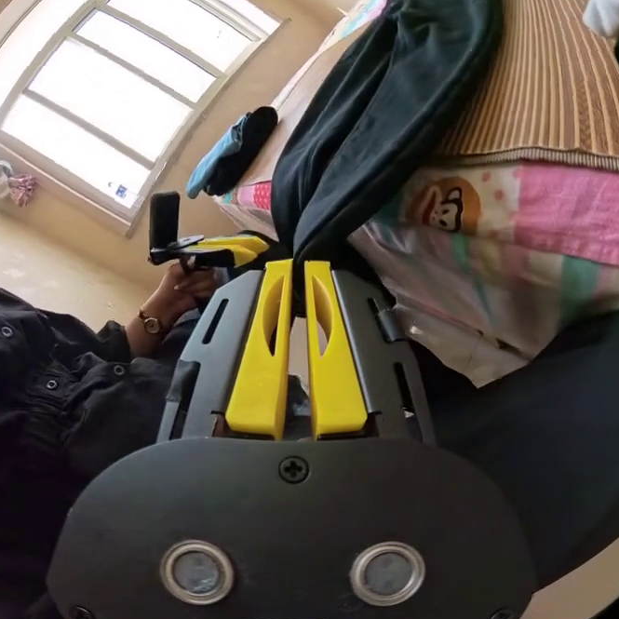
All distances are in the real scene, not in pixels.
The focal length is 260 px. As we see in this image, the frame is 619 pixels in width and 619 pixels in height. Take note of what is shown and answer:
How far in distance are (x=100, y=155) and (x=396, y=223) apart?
1.830 m

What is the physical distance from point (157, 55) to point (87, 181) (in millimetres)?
973

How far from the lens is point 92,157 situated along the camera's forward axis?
107.9cm

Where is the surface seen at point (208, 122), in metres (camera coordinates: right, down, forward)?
(-0.613, -1.134, 1.257)

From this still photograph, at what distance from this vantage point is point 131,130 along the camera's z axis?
1.134 meters

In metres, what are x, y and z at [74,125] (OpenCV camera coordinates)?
(-1.471, -1.092, 0.928)

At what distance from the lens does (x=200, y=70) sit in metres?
1.148

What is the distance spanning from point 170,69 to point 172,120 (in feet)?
1.266

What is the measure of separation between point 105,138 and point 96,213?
1.647 ft

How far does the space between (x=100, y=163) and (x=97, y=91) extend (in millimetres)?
509

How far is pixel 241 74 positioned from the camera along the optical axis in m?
1.199

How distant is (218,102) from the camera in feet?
4.020

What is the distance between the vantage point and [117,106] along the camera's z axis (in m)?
1.021

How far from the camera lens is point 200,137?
127.4 centimetres

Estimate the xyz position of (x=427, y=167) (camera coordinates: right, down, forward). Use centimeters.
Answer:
(10.7, -12.1, 19.6)

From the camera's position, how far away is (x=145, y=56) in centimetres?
94.0

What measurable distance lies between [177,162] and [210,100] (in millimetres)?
461

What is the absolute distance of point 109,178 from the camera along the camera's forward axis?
3.877ft
